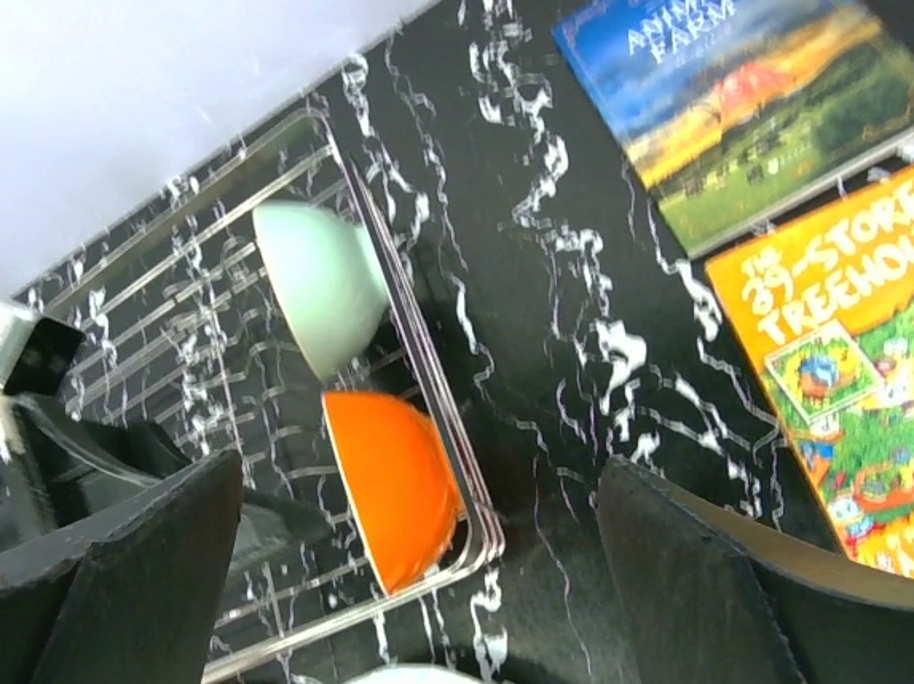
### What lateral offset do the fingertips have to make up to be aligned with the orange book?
Right 0.208 m

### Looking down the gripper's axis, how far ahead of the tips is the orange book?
0.161 m

